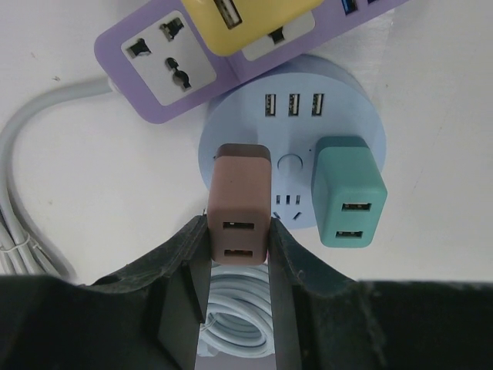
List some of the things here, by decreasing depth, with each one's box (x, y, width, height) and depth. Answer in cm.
coiled white cable: [200, 265, 74, 93]; 31.3 cm
coiled white cable: [0, 78, 112, 197]; 25.1 cm
round blue power strip: [199, 56, 187, 173]; 15.6 cm
purple power strip: [95, 0, 312, 123]; 15.2 cm
teal usb charger: [312, 136, 75, 111]; 13.5 cm
yellow usb charger: [182, 0, 142, 56]; 9.2 cm

